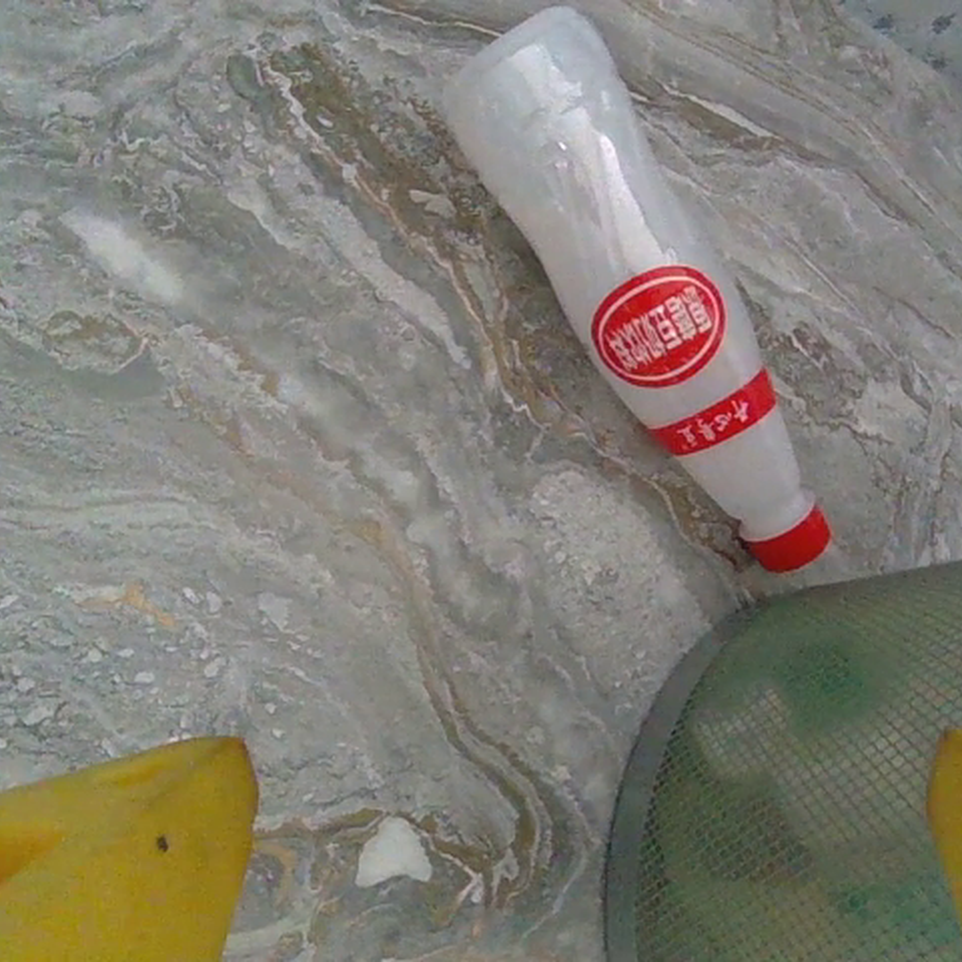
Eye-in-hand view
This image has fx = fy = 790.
- What's the straight-line gap from fingertip to the red label at (x=658, y=325), in meters? Just the number.
= 0.18
- What's the straight-line gap from fingertip to the small white bottle at (x=542, y=121), in meters? Just the number.
= 0.20
